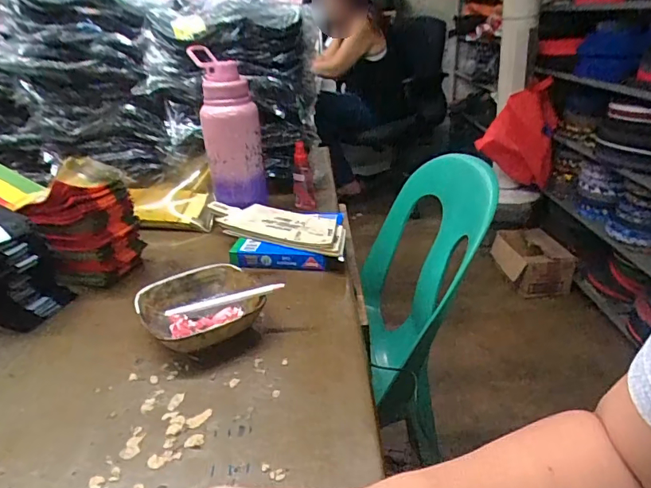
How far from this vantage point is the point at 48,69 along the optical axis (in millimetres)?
807

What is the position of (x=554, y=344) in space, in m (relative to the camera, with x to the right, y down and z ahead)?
(0.791, 0.348, 1.612)

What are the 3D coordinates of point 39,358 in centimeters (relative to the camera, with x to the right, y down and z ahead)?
(-31.1, 12.4, 50.7)

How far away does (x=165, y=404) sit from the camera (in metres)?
0.437

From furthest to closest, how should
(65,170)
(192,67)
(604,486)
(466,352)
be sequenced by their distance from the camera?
(466,352) > (65,170) > (192,67) > (604,486)

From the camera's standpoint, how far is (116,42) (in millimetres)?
785

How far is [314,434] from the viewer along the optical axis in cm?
39.8

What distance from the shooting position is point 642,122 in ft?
4.236

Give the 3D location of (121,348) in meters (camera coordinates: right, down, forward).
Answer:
(-0.226, 0.116, 0.516)

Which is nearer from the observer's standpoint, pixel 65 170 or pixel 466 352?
pixel 65 170

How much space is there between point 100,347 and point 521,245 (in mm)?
1723

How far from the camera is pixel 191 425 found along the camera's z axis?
412mm

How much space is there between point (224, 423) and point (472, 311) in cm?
151.2

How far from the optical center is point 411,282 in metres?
1.900

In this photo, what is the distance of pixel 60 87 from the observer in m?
0.833

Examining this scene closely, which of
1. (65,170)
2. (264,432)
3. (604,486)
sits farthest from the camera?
(65,170)

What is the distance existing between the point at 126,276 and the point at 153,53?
38.4cm

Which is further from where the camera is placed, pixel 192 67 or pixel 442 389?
pixel 442 389

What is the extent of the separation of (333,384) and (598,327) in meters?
1.497

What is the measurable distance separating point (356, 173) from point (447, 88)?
26.81 inches

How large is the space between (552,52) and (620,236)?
2.435 ft

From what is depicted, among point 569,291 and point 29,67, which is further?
point 569,291

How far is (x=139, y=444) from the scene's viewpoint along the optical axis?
0.396 m
